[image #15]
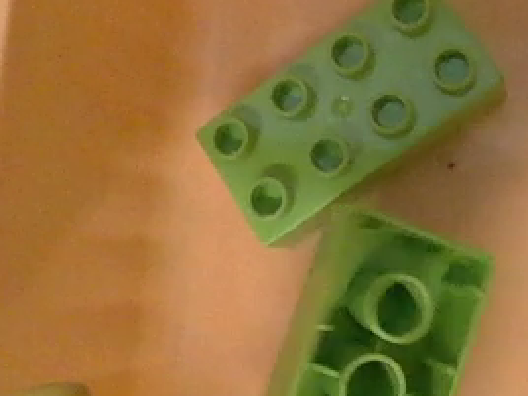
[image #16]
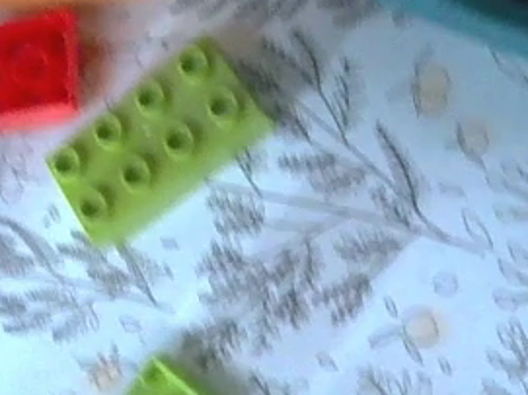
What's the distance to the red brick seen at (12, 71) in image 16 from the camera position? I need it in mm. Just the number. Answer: 241
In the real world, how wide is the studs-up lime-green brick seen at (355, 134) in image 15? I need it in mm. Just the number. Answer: 30
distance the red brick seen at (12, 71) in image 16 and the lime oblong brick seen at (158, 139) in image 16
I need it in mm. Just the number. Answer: 56
